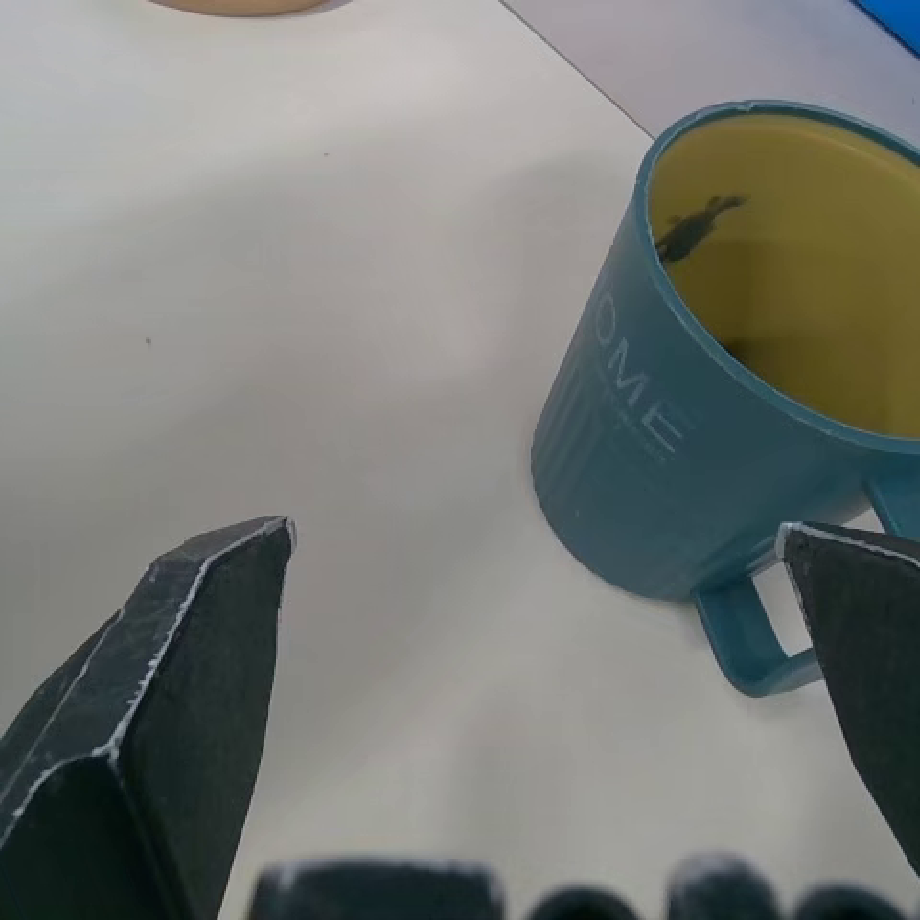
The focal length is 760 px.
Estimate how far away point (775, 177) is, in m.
0.165
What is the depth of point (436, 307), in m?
0.226
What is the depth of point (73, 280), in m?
0.209
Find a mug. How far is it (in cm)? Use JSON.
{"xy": [744, 388], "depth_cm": 12.3}
